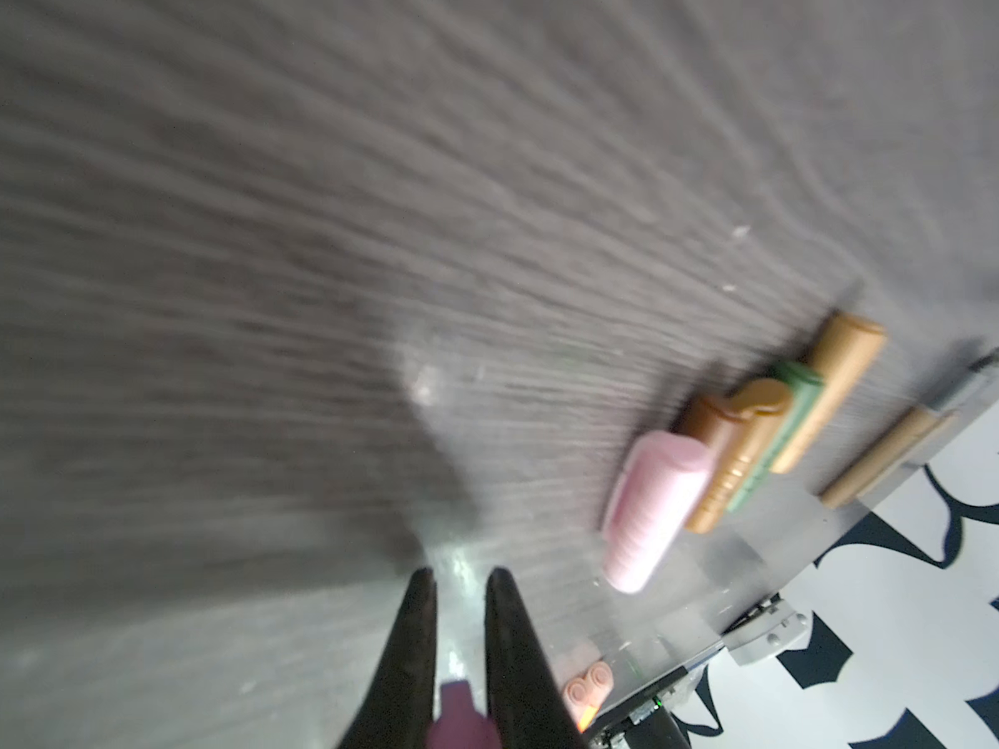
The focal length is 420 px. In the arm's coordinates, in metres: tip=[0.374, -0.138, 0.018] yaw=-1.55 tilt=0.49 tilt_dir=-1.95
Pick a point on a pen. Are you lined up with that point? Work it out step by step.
Pen: at (932, 414)
Where the gripper would land: (440, 567)
Gap right in the image ≈ 0.320 m
Gap up in the image ≈ -0.081 m (measured parallel to the ground, though from here the point appears above the landing spot)
Image right, in the arm's axes = (cos(yaw), sin(yaw)) = (cos(-1.55), sin(-1.55)) = (0.021, -1.000)
Image up, in the arm's axes = (-sin(yaw), cos(yaw)) = (1.000, 0.021)
Move = gap right · image right + gap up · image up = 0.320 · (0.021, -1.000) + (-0.081) · (1.000, 0.021) = (-0.074, -0.322) m
Goal = tip + move = (0.374, -0.138) + (-0.074, -0.322) = (0.300, -0.460) m
Distance to move = √((-0.074)² + (-0.322)²) = 0.330 m
Lined up (within 0.02 m)? 0.330 ≥ 0.02, so no
